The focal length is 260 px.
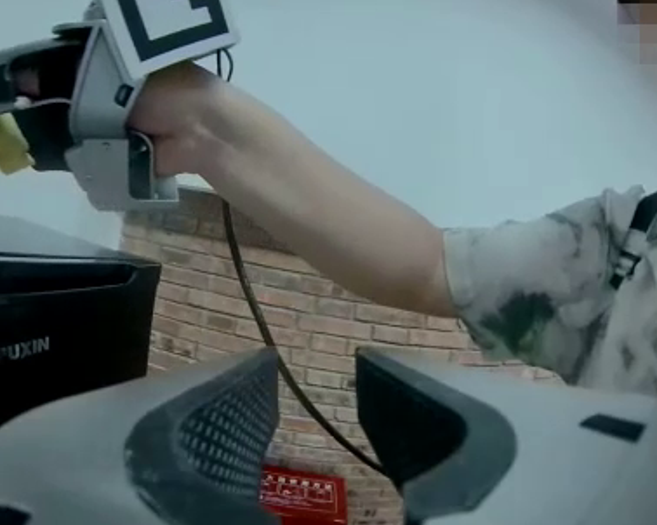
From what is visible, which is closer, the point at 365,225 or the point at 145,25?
the point at 145,25

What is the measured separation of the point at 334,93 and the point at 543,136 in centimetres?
78.7

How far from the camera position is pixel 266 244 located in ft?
2.674

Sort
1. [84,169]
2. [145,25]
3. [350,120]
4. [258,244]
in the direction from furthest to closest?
[258,244] → [350,120] → [84,169] → [145,25]

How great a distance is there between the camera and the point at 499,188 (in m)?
0.730

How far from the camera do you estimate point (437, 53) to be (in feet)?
2.239

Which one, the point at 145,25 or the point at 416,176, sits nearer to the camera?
the point at 145,25

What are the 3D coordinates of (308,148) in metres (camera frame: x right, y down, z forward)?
(-0.013, -0.076, 0.163)

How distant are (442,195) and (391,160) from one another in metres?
0.181

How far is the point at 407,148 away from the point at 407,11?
0.579 metres

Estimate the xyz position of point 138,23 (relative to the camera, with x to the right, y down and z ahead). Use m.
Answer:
(-0.088, -0.105, 0.072)

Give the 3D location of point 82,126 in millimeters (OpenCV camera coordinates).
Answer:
(-123, -63, 88)

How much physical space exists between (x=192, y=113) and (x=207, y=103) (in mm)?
11

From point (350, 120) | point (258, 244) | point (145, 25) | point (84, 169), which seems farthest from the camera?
point (258, 244)

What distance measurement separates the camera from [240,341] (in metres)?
0.817

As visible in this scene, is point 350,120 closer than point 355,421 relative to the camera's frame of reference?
Yes

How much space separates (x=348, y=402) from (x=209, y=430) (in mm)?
891

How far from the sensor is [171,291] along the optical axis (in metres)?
0.795

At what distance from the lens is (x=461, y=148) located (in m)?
0.705

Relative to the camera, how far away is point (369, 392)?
0.108 m

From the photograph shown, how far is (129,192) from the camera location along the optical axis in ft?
0.442

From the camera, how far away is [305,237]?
17.4 cm

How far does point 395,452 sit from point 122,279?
1.067ft
